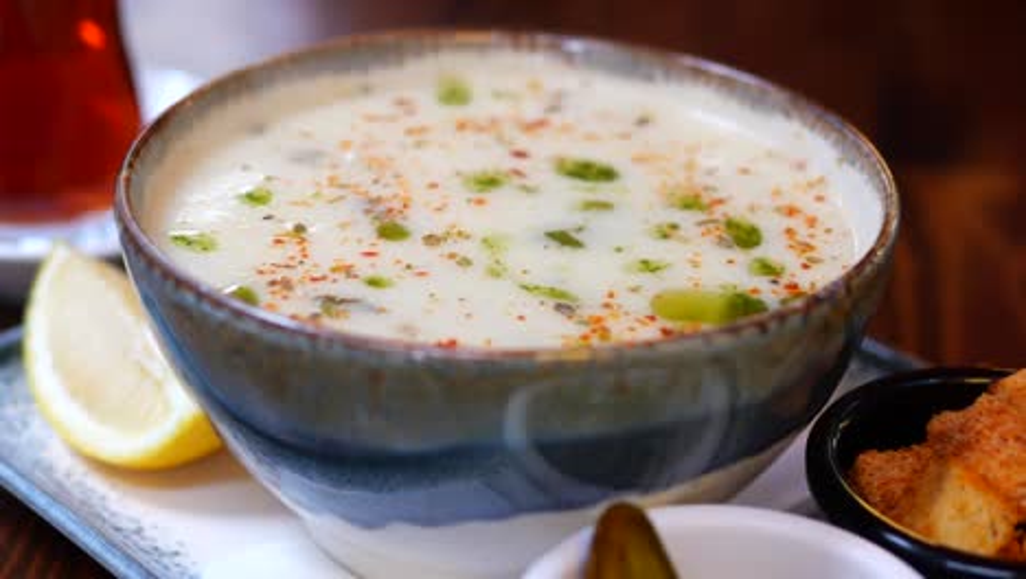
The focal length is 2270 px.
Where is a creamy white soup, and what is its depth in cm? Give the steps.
Position in the image: (507, 205)
Edges: (152, 198), (842, 211)
Apparent size = sqrt((842 - 152)^2 + (211 - 198)^2) = 690 px
Actual size ≈ 13.7 cm
Depth = focal length * actual size / apparent size = 2270 * 13.7 / 690 = 45.1 cm
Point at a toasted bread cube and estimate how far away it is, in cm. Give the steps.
Position in the image: (959, 509)
Edges: (913, 492), (1013, 531)
Apparent size = sqrt((1013 - 913)^2 + (531 - 492)^2) = 107 px
Actual size ≈ 1.8 cm
Depth = focal length * actual size / apparent size = 2270 * 1.8 / 107 = 38.2 cm
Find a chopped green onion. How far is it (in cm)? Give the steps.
Position in the image: (704, 305)
Edges: (652, 305), (766, 308)
Apparent size = sqrt((766 - 652)^2 + (308 - 305)^2) = 114 px
Actual size ≈ 2.0 cm
Depth = focal length * actual size / apparent size = 2270 * 2.0 / 114 = 39.8 cm
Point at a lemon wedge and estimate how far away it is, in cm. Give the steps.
Position in the image: (106, 369)
Edges: (40, 266), (167, 466)
Apparent size = sqrt((167 - 40)^2 + (466 - 266)^2) = 237 px
Actual size ≈ 5.0 cm
Depth = focal length * actual size / apparent size = 2270 * 5.0 / 237 = 47.9 cm
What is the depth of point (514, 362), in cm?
36.1
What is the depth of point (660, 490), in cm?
39.3
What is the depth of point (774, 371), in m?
0.38
